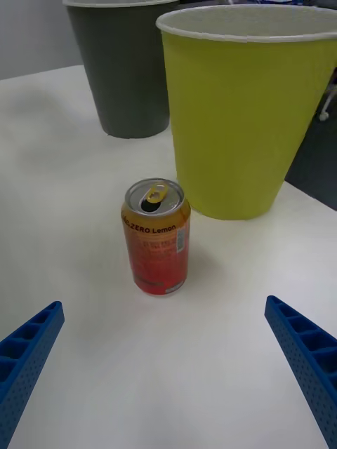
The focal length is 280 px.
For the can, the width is 6.0 cm.
